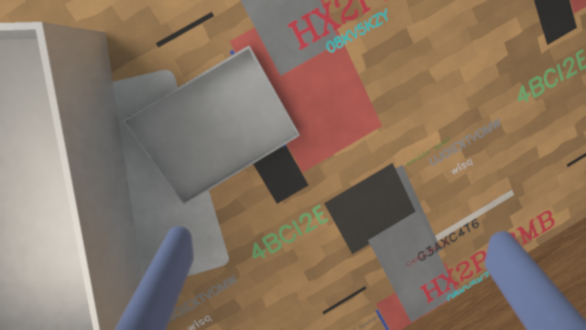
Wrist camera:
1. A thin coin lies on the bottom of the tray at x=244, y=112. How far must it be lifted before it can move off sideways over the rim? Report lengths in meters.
0.010 m
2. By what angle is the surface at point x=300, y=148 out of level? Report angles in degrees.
0 deg
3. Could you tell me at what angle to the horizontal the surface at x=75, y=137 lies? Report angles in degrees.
90 deg
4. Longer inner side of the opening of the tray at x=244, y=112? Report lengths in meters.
0.133 m
